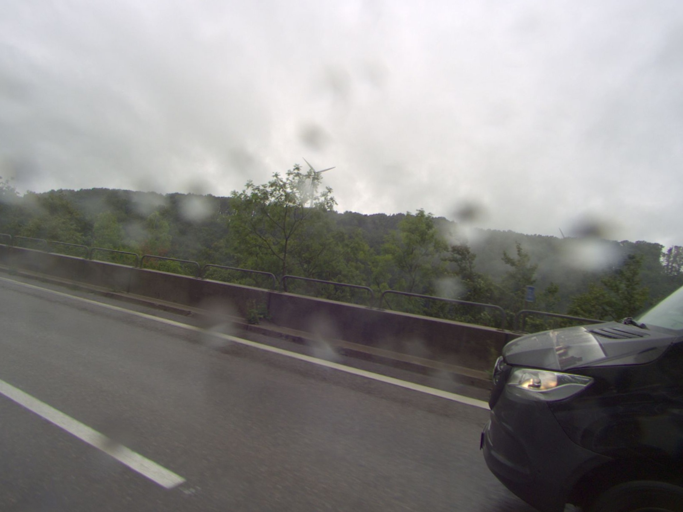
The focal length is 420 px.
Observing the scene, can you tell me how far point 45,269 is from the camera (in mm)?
13830

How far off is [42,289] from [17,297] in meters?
2.22

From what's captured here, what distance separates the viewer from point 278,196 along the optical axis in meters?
16.5

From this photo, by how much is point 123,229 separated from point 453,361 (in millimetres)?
25817

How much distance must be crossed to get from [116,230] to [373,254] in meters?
18.1

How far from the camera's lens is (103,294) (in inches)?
446

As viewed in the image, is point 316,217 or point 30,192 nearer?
point 316,217

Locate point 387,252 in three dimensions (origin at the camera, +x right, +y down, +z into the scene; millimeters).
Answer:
(2021, -136, 18572)

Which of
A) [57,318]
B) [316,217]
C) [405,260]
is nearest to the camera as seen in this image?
[57,318]

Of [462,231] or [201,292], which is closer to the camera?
[201,292]

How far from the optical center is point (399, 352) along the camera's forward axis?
789 cm

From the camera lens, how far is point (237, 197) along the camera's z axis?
16079 millimetres

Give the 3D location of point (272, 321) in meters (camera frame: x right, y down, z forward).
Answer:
(-1.53, 1.40, 9.29)

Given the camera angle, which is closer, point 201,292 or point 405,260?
point 201,292

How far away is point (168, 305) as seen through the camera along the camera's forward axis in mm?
10217

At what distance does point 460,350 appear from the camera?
738cm

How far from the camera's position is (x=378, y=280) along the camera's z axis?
18317mm

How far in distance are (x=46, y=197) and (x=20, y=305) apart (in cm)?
2794

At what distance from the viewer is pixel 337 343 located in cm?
812

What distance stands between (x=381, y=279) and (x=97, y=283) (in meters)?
11.1

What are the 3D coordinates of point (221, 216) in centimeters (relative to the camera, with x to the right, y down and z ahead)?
(-473, -151, 1656)

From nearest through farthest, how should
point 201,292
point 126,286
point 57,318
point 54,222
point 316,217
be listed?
1. point 57,318
2. point 201,292
3. point 126,286
4. point 316,217
5. point 54,222

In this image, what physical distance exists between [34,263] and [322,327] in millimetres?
11673
